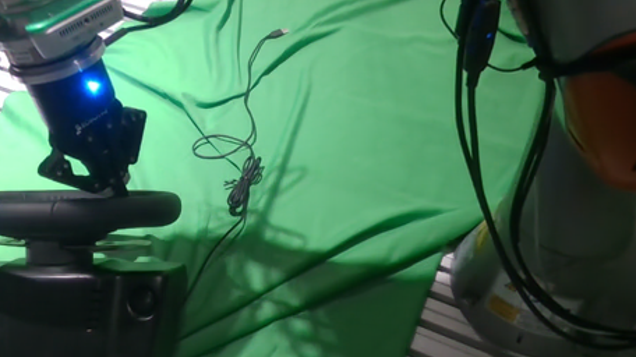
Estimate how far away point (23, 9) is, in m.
0.540
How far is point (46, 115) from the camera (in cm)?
59.8
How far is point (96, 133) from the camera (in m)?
0.637
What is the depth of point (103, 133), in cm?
64.4
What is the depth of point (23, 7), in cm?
53.9
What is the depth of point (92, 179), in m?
0.656
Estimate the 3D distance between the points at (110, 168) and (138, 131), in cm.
4.9
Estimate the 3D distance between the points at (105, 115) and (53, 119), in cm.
5.9
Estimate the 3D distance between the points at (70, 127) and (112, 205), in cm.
10.5
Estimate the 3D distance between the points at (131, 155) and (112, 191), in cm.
4.3
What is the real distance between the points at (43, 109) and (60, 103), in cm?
2.2
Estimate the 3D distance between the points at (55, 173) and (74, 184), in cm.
2.7
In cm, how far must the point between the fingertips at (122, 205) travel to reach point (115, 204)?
1.8
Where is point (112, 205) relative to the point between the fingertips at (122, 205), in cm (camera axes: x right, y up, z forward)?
-0.6, 0.1, -2.0
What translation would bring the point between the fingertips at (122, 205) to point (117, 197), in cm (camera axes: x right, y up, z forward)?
0.0, 1.0, -2.2
